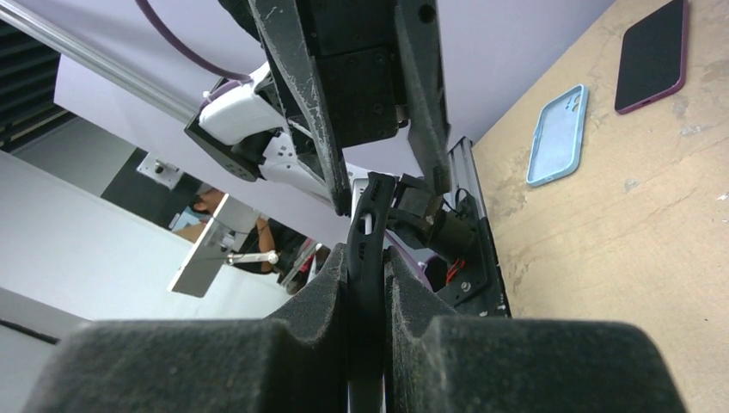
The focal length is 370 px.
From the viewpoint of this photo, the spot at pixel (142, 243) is 9.1 ft away.
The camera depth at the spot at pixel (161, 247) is 9.3 ft.
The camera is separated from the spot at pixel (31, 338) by 7.5 ft.
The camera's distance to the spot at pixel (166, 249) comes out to 9.3 ft.
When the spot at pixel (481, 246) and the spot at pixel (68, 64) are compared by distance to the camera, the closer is the spot at pixel (481, 246).
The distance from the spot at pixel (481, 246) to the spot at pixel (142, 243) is 9.6 ft.
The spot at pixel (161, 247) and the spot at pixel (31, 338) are 3.0 ft apart.
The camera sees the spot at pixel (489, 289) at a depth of 1.6 ft.
